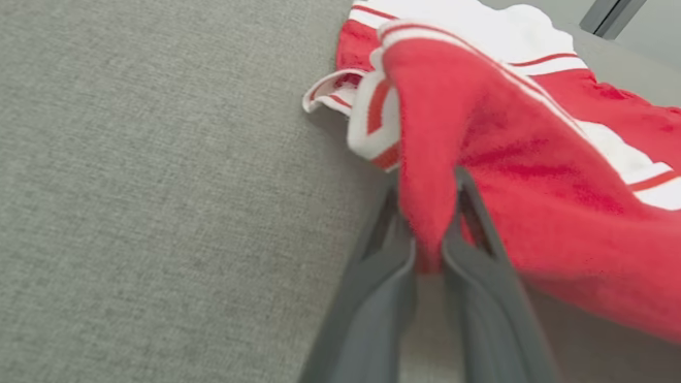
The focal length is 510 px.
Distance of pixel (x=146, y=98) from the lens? Roughly 0.231 m.
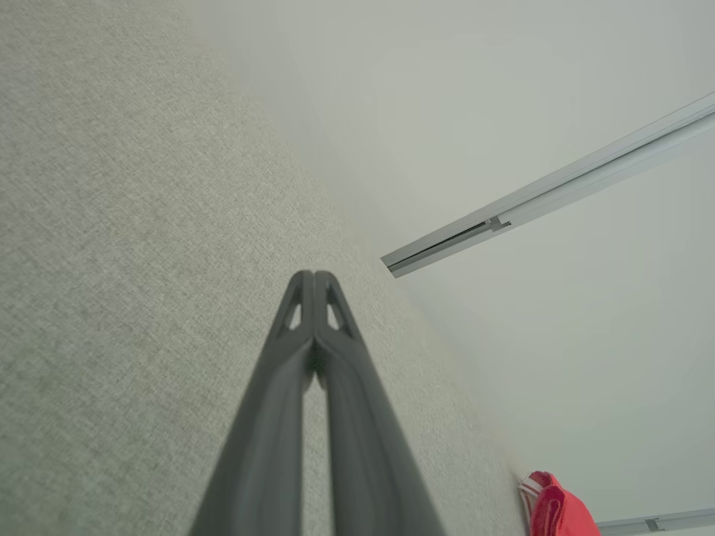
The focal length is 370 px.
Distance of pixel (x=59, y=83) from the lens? Roughly 0.170 m.
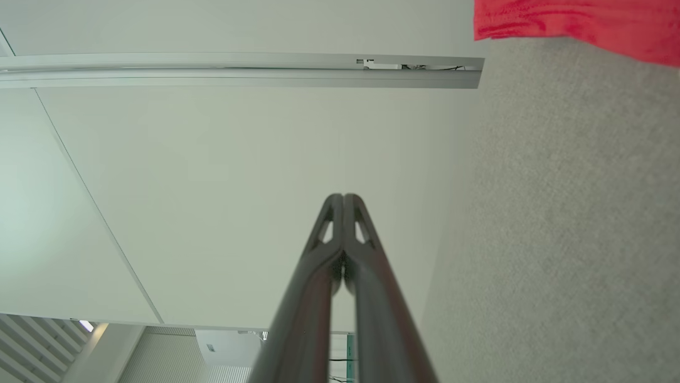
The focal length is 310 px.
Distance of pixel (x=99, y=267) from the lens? Roughly 1.092 m.
